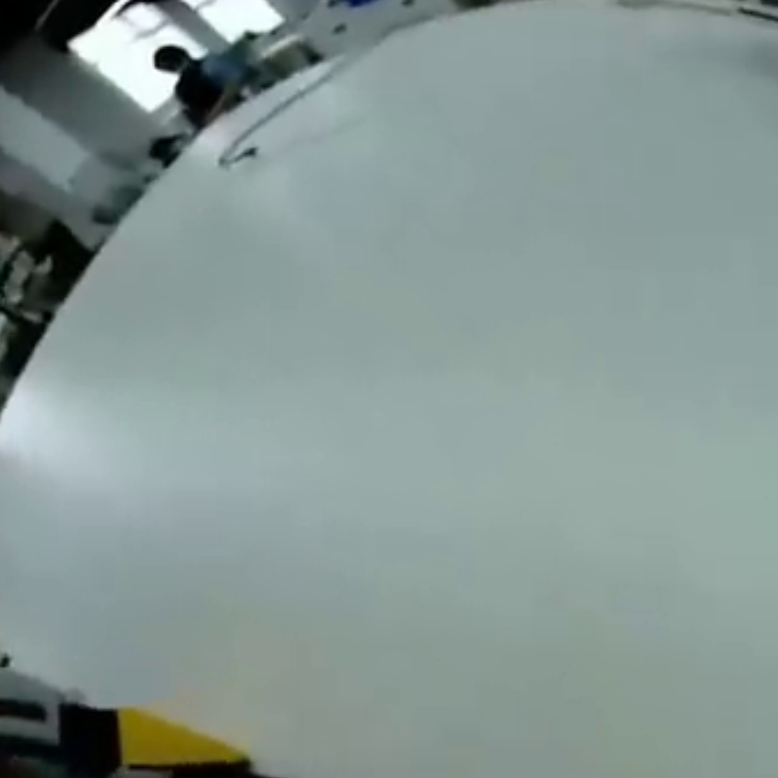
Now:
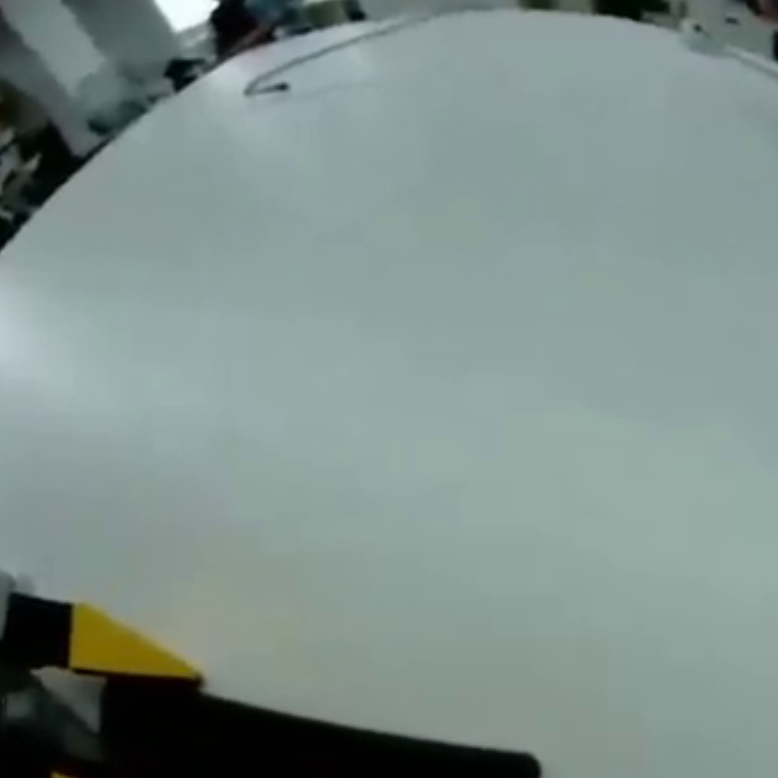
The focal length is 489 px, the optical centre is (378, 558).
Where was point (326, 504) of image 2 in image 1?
[345, 574]
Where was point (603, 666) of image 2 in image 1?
[632, 705]
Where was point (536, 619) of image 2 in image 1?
[557, 666]
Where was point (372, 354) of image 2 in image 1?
[371, 414]
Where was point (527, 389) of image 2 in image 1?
[524, 421]
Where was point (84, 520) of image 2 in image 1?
[136, 612]
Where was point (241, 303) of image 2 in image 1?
[247, 382]
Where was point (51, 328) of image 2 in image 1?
[86, 428]
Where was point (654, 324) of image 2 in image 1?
[647, 318]
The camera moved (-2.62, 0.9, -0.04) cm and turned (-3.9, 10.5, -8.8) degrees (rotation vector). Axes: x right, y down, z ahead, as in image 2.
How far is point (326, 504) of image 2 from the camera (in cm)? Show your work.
In image 1: (345, 574)
Lens distortion: small
Corrected for the turn = (345, 574) rotated by (3.9, -10.5, 8.8) degrees = (254, 528)
Shift in x = 254 - 326 = -72 px
Pixels from centre = 254 - 378 = -124 px
Depth = (focal length × move right - pixels from centre × move ahead) / shift = (489 × (-2.62) - (-124) × (-0.04)) / (-72) = (-1281.18 - 4.96) / (-72) = -1286.14 / (-72) = 17.9 cm
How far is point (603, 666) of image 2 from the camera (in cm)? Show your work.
In image 1: (632, 705)
Lens distortion: too large to triangulate
Estimated depth ≈ 13.4 cm
